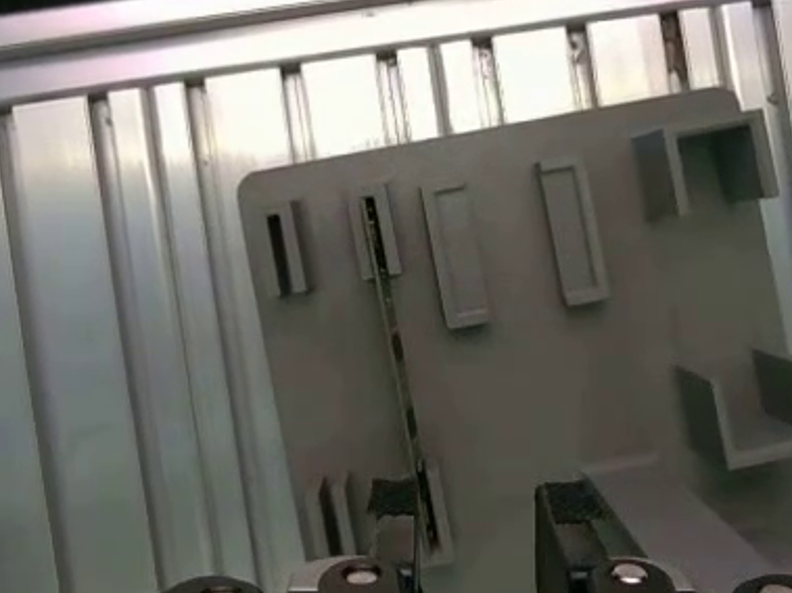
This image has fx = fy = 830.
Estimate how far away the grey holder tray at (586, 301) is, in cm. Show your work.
True span ≈ 20.0 cm
Opposite edges: (286, 444), (785, 352)
Span in the image = sqrt((785 - 286)^2 + (444 - 352)^2) = 507 px
Distance = focal length * true span / span in the image = 830 * 20.0 / 507 = 32.7 cm
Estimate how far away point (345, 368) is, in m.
0.331
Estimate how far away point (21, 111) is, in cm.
33.8
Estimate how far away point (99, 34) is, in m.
0.338
